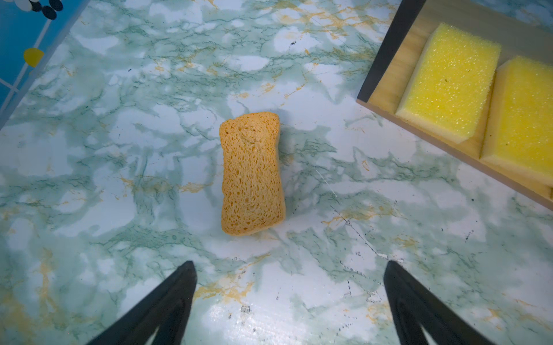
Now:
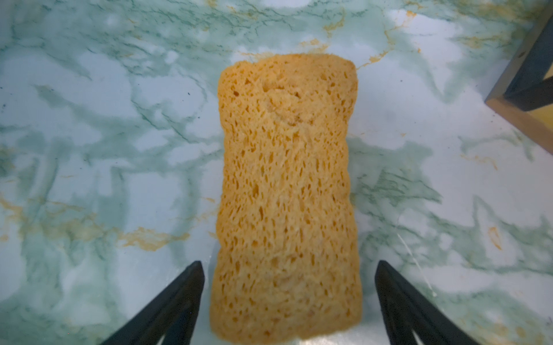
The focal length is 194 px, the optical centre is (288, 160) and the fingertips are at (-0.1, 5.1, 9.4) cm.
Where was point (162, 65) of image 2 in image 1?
[193, 105]
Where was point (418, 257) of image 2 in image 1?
[327, 179]
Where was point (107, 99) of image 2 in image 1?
[168, 125]
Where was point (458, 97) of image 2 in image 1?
[342, 100]
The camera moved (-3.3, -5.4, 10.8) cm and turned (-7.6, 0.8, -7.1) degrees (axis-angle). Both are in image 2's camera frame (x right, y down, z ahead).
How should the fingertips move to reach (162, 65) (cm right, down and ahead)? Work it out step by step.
Same point in image 1: (193, 105)
Lens distortion: small
With the camera's turn undone = (193, 105) rotated by (7.6, -0.8, 7.1) degrees = (194, 63)
Shift in x = 194 − 162 = 32 px
Pixels from centre = 194 − 288 = -94 px
Depth = (focal length × move right − pixels from centre × move ahead) / shift = (194 × (-3.3) − (-94) × 10.8) / 32 = (-640.2 − (-1015.2)) / 32 = 375 / 32 = 11.7 cm
Right of the camera ≈ -7.8 cm
Down from the camera ≈ -5.4 cm
From the fingertips = (right, down, depth) − fingertips = (-7.8, -5.4, 11.7) − (-0.1, 5.1, 9.4) = (-7.7, -10.5, 2.3) cm
Between the fingers? no
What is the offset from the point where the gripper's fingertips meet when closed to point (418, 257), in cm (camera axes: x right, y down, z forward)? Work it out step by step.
Same point in image 1: (327, 179)
Lens distortion: small
With the camera's turn undone = (327, 179) rotated by (7.6, -0.8, 7.1) degrees = (323, 158)
Shift in y = 158 − 257 = -99 px
Pixels from centre = 158 − 160 = -2 px
Depth = (focal length × move down − pixels from centre × move ahead) / shift = (194 × (-5.4) − (-2) × 10.8) / (-99) = (-1047.6 − (-21.6)) / (-99) = -1026 / (-99) = 10.4 cm
Right of the camera ≈ 6.9 cm
Down from the camera ≈ 4.9 cm
From the fingertips = (right, down, depth) − fingertips = (6.9, 4.9, 10.4) − (-0.1, 5.1, 9.4) = (7.0, -0.2, 1.0) cm
Between the fingers? no
